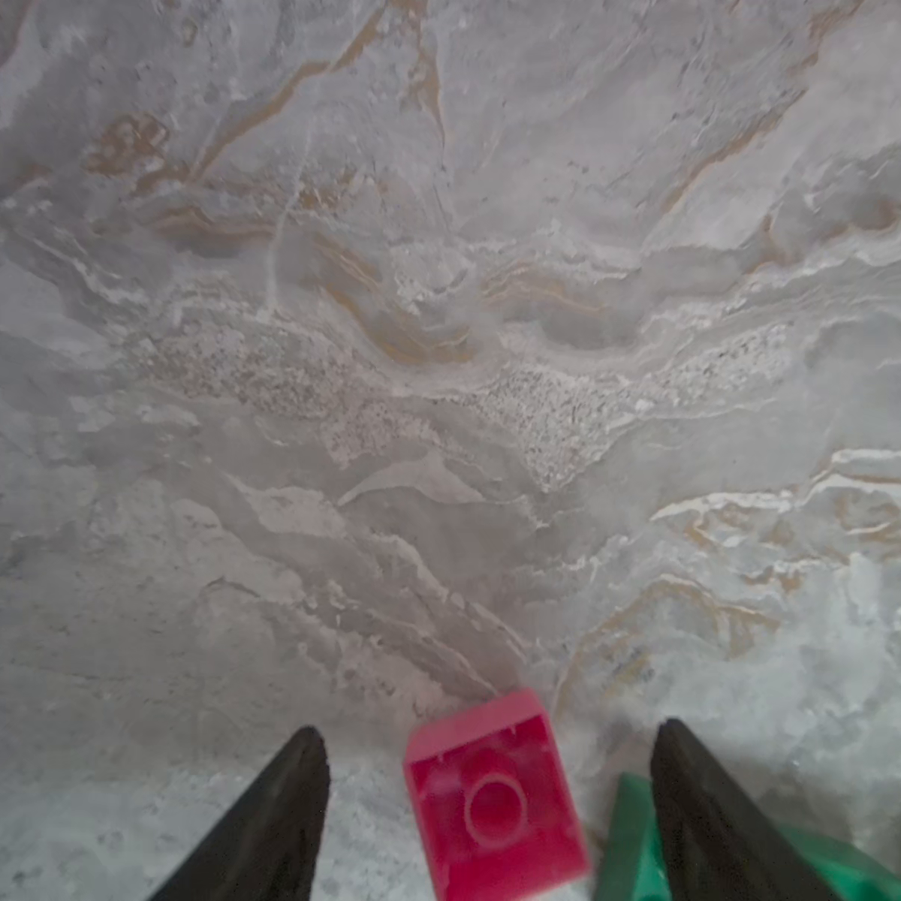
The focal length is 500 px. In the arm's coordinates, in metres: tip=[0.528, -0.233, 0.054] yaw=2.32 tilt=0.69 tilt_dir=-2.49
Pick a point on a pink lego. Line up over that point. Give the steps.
Pink lego: pixel (490, 796)
Where the gripper would land: (477, 731)
Gap right in the image ~ 0.002 m
Gap up in the image ~ -0.011 m
Image right, in the arm's axes = (cos(yaw), sin(yaw)) = (cos(2.32), sin(2.32)) = (-0.681, 0.732)
Image up, in the arm's axes = (-sin(yaw), cos(yaw)) = (-0.732, -0.681)
Move = gap right * image right + gap up * image up = 0.002 * (-0.681, 0.732) + (-0.011) * (-0.732, -0.681) = (0.007, 0.009) m
Target = tip + move = (0.528, -0.233) + (0.007, 0.009) = (0.535, -0.224) m
Length of the move = sqrt(0.007**2 + 0.009**2) = 0.011 m
Lined up before the move (within 0.02 m)? 0.011 < 0.02, so yes
